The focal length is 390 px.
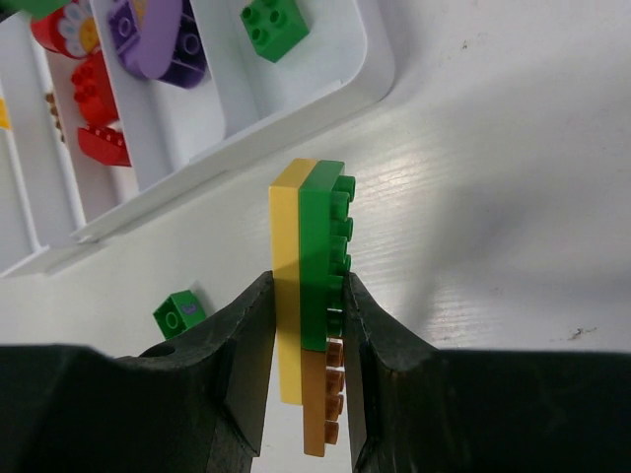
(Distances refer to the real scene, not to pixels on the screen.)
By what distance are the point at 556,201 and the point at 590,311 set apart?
2.21 inches

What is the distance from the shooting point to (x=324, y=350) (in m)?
0.143

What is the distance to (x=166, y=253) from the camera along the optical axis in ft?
1.104

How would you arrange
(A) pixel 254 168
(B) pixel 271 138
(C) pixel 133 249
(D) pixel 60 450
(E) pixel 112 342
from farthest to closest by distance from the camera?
(E) pixel 112 342 > (C) pixel 133 249 > (A) pixel 254 168 > (B) pixel 271 138 > (D) pixel 60 450

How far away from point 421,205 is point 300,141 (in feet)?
0.303

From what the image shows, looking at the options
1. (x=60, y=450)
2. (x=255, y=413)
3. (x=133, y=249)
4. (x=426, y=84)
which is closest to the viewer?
(x=60, y=450)

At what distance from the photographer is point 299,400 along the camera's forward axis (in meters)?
0.159

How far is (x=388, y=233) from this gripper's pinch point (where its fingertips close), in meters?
0.098

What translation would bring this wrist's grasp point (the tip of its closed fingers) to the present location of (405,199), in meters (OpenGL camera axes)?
(0.053, 0.039, -0.078)

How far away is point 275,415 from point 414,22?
0.922ft

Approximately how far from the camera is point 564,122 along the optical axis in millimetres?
185

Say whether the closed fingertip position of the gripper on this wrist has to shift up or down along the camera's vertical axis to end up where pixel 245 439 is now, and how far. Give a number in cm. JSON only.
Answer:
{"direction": "down", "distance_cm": 2.8}

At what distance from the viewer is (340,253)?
131 mm

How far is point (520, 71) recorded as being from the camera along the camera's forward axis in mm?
193

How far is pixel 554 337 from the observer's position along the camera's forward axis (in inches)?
7.69

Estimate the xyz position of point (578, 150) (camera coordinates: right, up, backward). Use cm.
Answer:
(12.2, 4.0, -18.4)

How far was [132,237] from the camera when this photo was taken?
358 mm

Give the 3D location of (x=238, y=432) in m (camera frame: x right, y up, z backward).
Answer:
(-0.018, -0.042, -0.081)

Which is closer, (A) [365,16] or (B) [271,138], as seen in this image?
(A) [365,16]

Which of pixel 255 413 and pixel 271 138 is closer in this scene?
pixel 255 413

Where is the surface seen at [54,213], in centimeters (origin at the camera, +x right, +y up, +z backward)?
(-27.1, 2.1, -38.6)

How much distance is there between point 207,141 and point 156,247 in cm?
11.2

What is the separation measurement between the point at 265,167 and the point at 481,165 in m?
0.144

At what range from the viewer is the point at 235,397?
76mm

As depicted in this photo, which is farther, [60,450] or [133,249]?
[133,249]

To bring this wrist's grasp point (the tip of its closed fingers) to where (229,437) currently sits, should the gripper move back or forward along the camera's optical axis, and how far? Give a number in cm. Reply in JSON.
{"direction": "back", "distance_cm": 7.3}

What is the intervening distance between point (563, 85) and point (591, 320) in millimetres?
115
